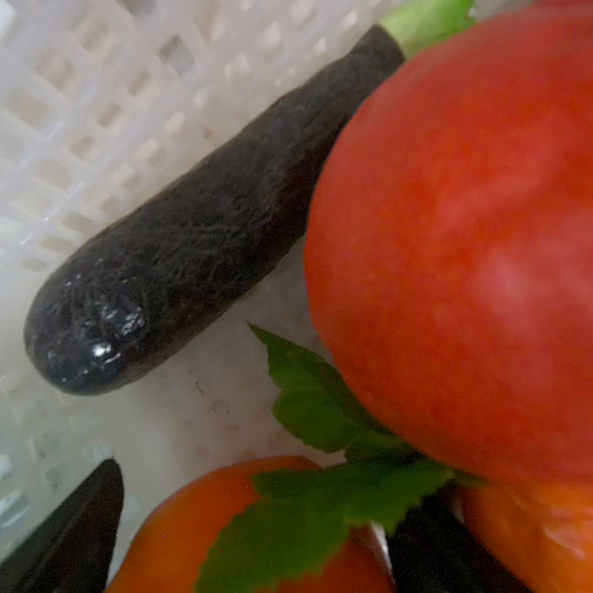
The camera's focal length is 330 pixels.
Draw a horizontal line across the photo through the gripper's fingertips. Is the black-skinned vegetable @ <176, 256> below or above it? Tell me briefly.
The black-skinned vegetable @ <176, 256> appears above the gripper's fingertips in the photo.
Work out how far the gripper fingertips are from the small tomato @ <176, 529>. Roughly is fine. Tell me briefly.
Close to 3 cm.
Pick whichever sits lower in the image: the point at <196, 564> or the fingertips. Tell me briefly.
In the image, the point at <196, 564> appears lower than the fingertips.
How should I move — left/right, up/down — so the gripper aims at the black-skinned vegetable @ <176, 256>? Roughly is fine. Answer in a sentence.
I'd say 2 cm left and 6 cm up.
